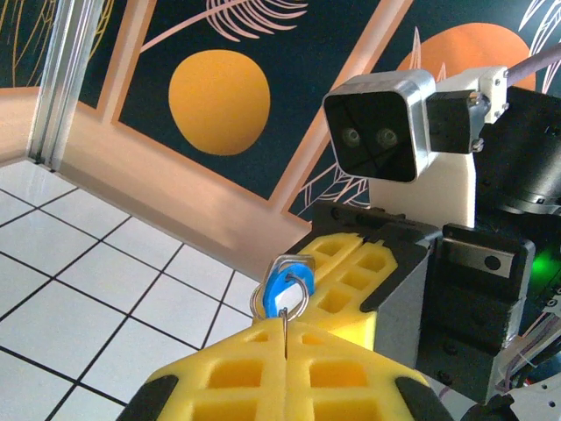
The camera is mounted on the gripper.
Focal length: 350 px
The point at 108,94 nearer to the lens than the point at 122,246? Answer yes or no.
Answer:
No
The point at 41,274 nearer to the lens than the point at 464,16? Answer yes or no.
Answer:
Yes
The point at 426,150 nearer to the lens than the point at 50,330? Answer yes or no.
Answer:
Yes
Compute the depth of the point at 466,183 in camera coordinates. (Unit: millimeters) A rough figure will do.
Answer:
148 millimetres
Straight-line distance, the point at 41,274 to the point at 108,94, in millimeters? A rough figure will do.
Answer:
344 millimetres
